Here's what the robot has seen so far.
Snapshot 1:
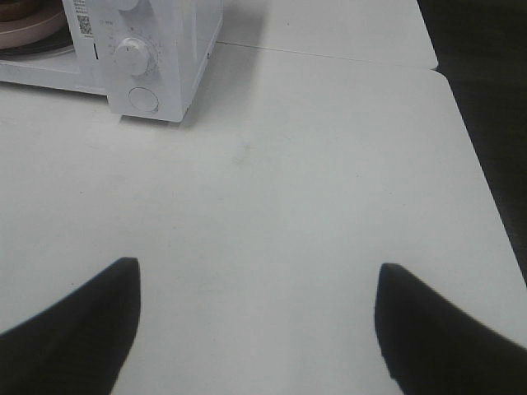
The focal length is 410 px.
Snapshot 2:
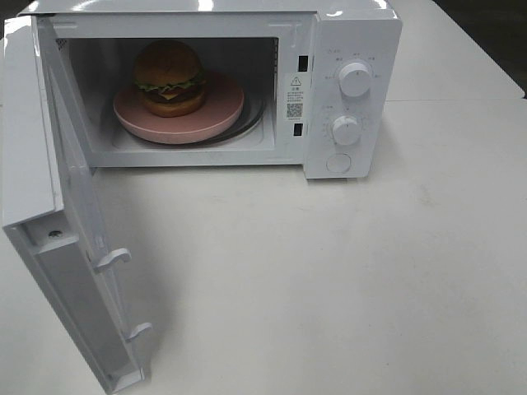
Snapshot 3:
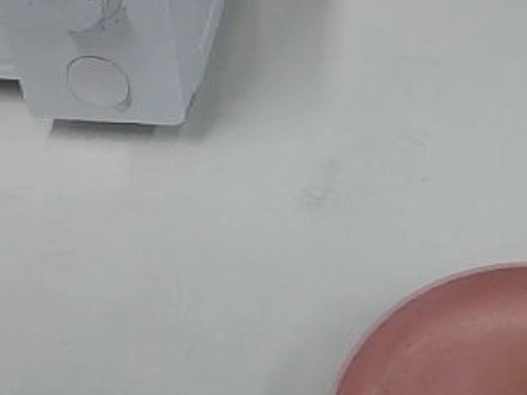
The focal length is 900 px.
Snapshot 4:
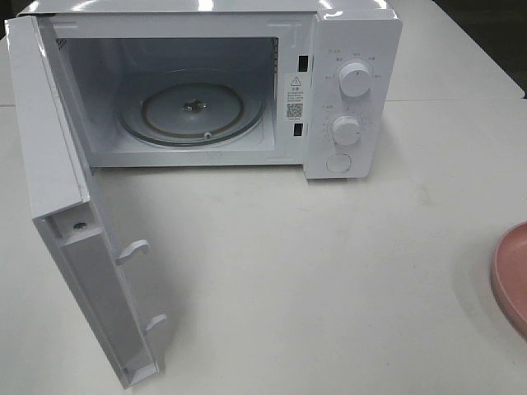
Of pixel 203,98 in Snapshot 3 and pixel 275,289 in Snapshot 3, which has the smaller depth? pixel 275,289 in Snapshot 3
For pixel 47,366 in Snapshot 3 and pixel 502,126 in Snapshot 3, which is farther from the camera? pixel 502,126 in Snapshot 3
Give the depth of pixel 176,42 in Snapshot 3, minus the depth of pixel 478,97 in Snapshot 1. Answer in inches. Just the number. -55.4
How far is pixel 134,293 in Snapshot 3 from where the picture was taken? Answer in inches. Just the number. 18.3
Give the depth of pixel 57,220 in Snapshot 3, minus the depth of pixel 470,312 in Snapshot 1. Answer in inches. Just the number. 4.5
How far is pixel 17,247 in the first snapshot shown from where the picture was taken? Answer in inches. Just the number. 16.0
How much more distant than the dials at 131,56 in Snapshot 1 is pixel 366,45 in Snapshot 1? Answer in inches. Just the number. 11.0
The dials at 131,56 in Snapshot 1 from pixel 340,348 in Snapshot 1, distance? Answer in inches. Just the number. 14.2
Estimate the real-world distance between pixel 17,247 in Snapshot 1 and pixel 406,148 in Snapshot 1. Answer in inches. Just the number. 18.3
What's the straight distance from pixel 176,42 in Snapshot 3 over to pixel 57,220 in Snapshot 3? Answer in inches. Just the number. 4.6
